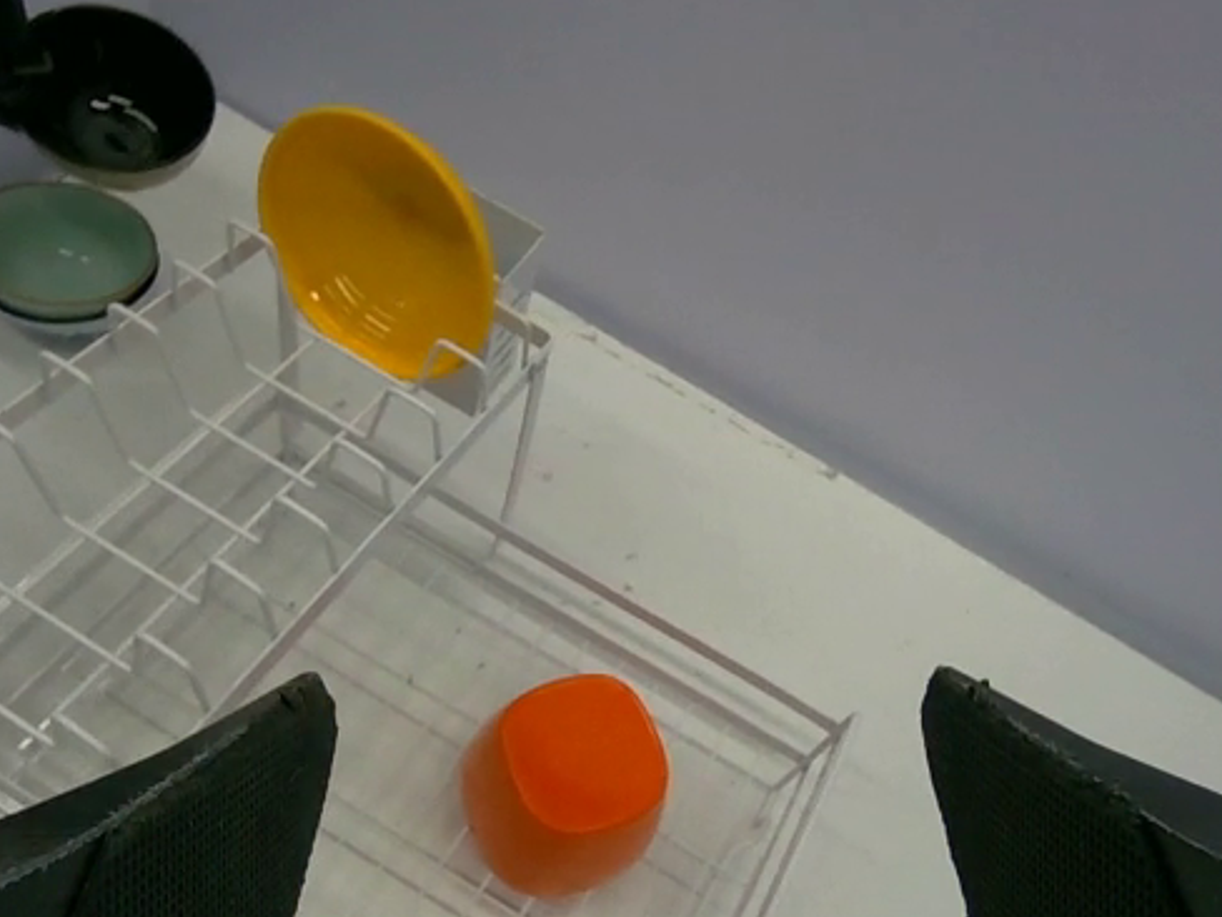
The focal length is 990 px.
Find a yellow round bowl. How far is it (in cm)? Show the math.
Pixel: (371, 221)
Endpoints: (325, 108), (427, 356)
Span in the image = sqrt((427 - 325)^2 + (356 - 108)^2) = 268 px
Real span: about 11.4 cm
Depth = focal length * real span / span in the image = 990 * 11.4 / 268 = 42.1 cm
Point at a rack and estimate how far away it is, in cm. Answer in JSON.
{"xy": [214, 509], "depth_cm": 66.7}
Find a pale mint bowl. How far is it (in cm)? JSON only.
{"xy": [58, 251], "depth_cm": 69.3}
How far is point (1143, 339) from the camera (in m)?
0.644
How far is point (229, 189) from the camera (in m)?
0.825
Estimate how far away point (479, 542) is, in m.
0.705
